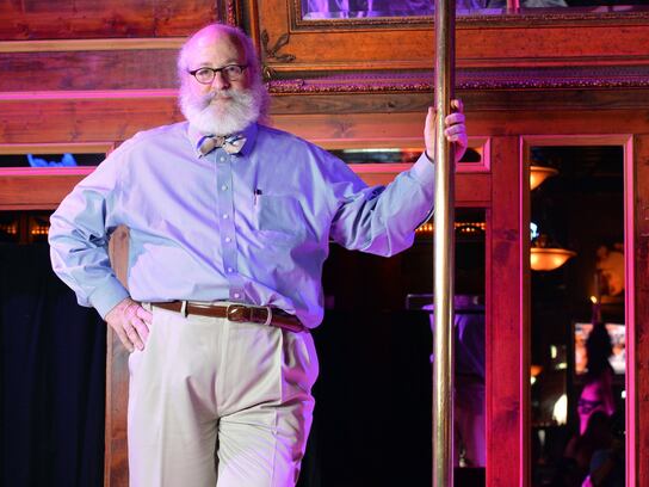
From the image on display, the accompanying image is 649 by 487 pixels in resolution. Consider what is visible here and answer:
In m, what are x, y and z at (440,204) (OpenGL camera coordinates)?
(0.25, 0.08, -4.47)

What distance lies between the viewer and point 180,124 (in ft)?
18.5

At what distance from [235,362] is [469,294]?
15.0 feet

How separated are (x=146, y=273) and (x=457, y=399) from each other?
4250 millimetres

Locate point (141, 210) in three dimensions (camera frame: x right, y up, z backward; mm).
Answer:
(-471, 84, -5321)

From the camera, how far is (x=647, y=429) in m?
8.08

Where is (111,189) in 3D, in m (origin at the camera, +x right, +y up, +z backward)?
(-0.56, 0.14, -5.45)

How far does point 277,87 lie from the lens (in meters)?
8.31

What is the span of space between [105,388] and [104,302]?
10.8ft

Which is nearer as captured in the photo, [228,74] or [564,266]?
[228,74]

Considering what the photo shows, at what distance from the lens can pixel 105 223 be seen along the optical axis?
553 centimetres

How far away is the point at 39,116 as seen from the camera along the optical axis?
8643mm

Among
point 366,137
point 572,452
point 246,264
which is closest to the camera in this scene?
point 246,264

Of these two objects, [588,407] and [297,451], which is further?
[588,407]

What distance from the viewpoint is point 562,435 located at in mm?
12223

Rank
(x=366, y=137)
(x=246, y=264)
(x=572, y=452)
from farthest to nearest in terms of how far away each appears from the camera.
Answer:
(x=572, y=452) → (x=366, y=137) → (x=246, y=264)

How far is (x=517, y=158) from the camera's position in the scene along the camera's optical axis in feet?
27.3

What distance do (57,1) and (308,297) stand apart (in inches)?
146

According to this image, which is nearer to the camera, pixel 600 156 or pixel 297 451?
pixel 297 451

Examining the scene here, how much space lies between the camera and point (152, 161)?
542 cm

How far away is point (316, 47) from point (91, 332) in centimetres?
160

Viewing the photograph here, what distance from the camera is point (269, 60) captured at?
27.0 feet

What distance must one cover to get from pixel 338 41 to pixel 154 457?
3.45m
